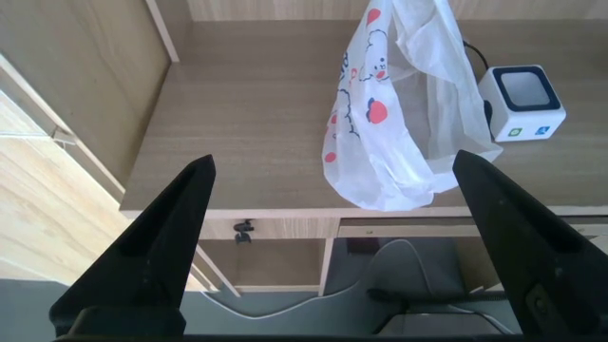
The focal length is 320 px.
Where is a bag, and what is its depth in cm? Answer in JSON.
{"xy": [395, 148], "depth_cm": 36.3}
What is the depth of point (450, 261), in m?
1.134
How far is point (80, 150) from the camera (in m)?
0.423
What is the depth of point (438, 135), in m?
0.511
